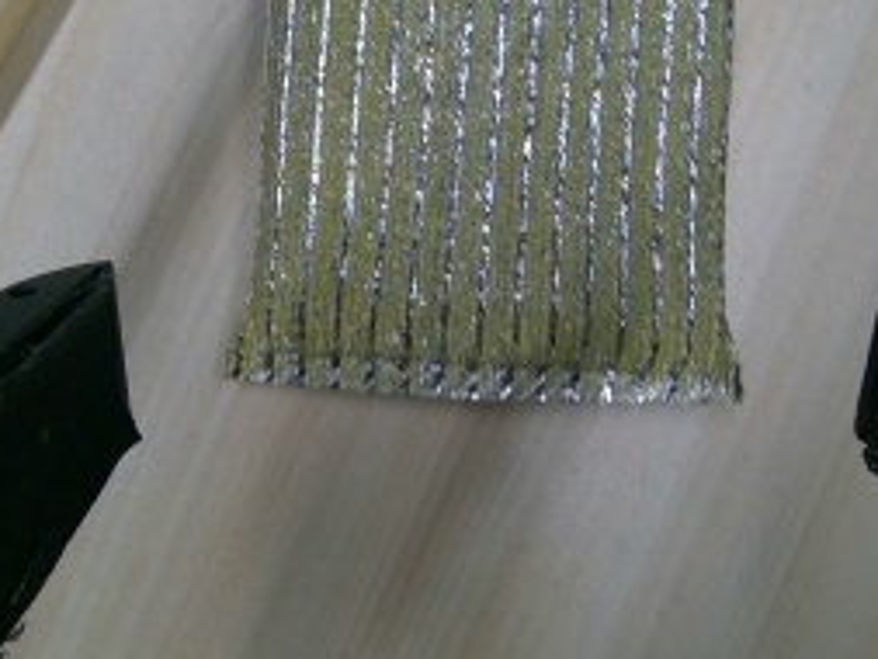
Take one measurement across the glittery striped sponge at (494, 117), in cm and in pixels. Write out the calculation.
Physical size ≈ 9.2 cm
Edge pixels: (268, 117), (727, 117)
Apparent size = 727 − 268 = 459 px
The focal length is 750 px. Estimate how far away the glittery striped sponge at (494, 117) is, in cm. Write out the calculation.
Depth = focal length × physical size ÷ apparent size = 750 × 9.2 ÷ 459 = 15.0 cm
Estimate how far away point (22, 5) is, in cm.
14.1
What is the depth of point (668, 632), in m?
0.146
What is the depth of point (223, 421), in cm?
14.4
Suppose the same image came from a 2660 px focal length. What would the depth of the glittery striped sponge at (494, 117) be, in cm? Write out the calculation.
Depth = focal length × physical size ÷ apparent size = 2660 × 9.2 ÷ 459 = 53.3 cm
